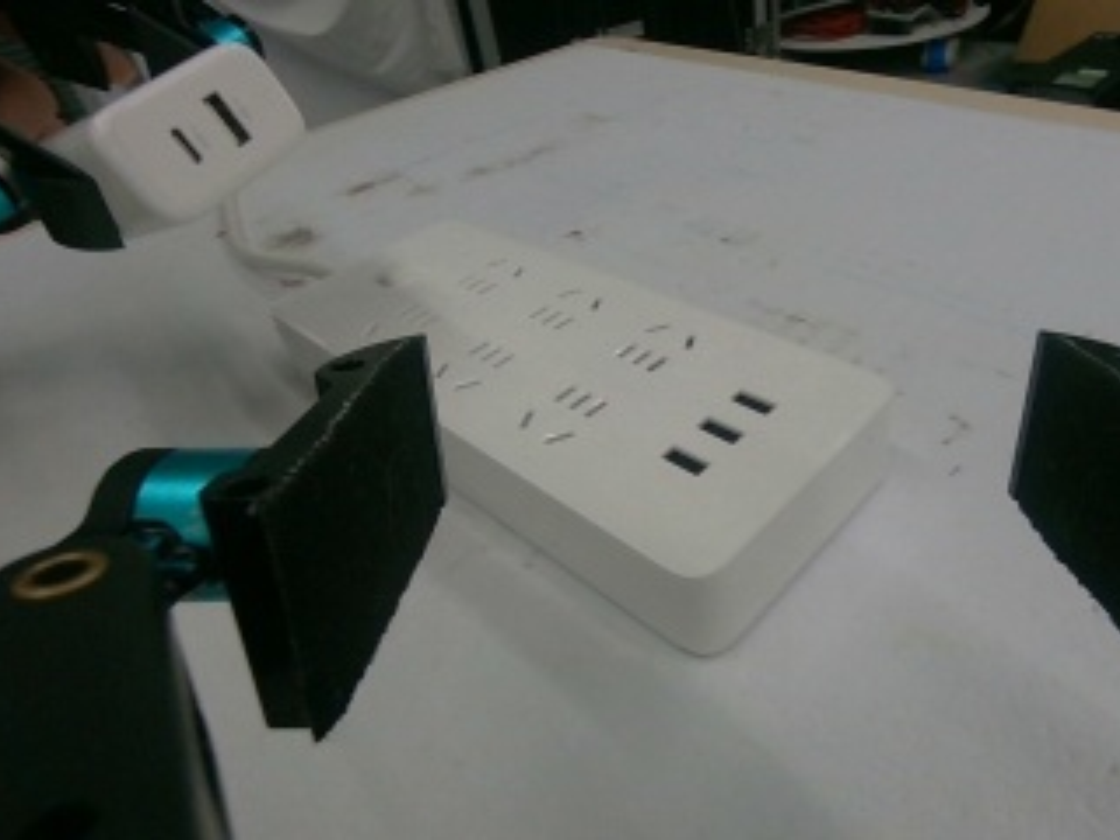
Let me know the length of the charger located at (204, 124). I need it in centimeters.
4.8 centimeters
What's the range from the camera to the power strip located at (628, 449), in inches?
7.7 inches
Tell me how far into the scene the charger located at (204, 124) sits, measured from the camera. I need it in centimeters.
17.7 centimeters
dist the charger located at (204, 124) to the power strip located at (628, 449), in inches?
5.0 inches
